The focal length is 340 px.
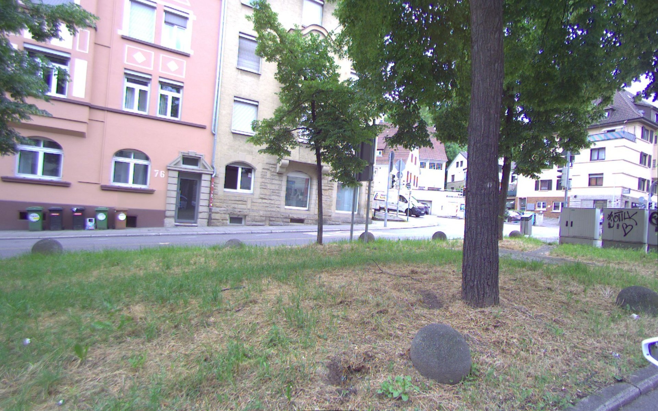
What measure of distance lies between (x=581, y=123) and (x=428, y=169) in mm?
55600

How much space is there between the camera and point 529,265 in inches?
237

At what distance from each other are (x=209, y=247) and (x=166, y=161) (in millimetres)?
11550

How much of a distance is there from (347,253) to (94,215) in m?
13.1

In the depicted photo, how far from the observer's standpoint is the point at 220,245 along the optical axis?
6398 mm

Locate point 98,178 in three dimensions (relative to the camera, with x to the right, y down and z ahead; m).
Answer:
(-9.97, -1.21, 14.46)

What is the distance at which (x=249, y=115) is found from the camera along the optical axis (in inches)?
307

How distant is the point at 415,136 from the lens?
6173 millimetres

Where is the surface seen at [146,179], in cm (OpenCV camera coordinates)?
(-847, -123, 1543)

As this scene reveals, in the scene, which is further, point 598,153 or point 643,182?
point 643,182

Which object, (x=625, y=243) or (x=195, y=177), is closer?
(x=625, y=243)

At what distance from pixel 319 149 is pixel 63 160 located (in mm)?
11798

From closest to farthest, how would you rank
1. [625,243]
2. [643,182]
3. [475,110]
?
[475,110]
[625,243]
[643,182]

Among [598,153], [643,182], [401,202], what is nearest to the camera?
[401,202]

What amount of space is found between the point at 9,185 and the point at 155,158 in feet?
17.0

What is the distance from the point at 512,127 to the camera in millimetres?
11029

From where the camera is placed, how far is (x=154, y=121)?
1551 centimetres

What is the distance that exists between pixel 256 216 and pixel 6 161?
1026cm

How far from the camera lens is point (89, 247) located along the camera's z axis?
5.50m

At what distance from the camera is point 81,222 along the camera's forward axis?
13.4m

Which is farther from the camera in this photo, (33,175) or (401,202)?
(401,202)

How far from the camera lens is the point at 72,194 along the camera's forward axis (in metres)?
14.1

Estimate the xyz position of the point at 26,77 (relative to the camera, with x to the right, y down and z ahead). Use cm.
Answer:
(-561, -232, 621)
